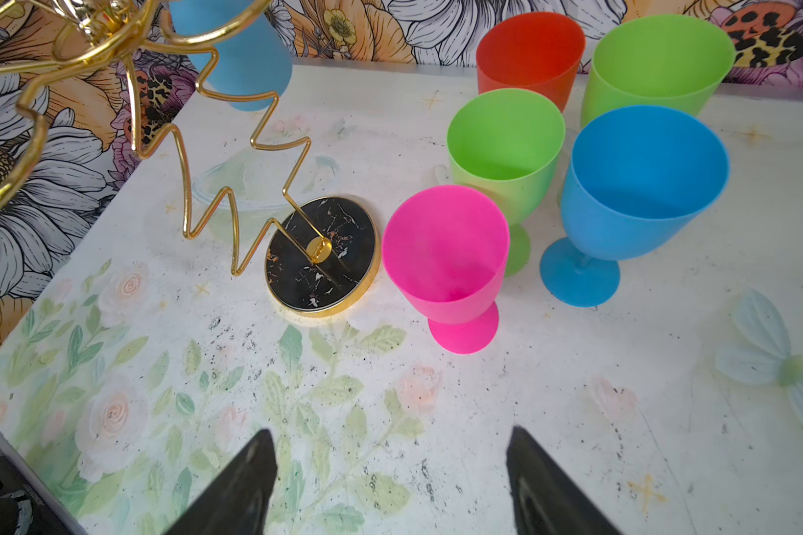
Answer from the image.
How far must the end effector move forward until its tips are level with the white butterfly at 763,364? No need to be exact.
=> The white butterfly at 763,364: 15 cm.
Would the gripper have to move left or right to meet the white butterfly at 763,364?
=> Easy: right.
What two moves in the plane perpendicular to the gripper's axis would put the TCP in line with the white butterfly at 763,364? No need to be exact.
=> It's 32 cm to the right and 11 cm down in the gripper's frame.
